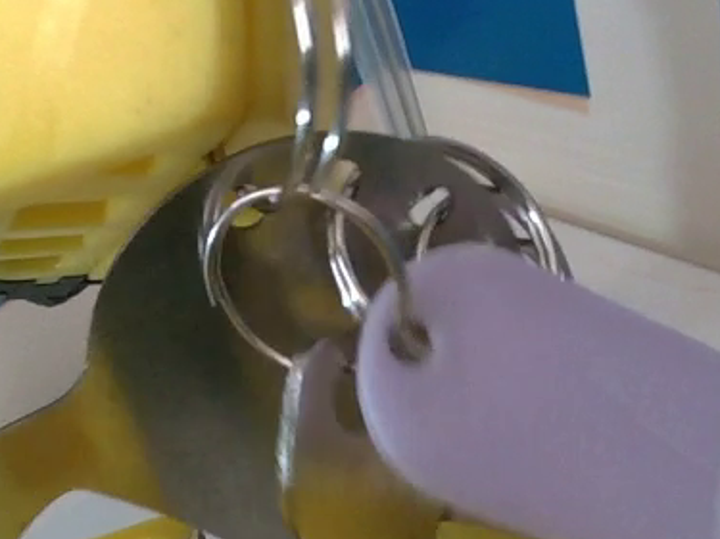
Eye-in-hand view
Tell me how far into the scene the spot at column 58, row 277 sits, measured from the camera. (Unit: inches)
3.6

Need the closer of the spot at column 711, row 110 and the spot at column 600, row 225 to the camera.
spot at column 711, row 110

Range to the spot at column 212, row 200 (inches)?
2.6

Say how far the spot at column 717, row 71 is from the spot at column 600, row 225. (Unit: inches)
8.5

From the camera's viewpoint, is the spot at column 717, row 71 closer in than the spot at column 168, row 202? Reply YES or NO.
NO

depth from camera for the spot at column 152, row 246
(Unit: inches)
2.8

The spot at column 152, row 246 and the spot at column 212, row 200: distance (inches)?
0.4

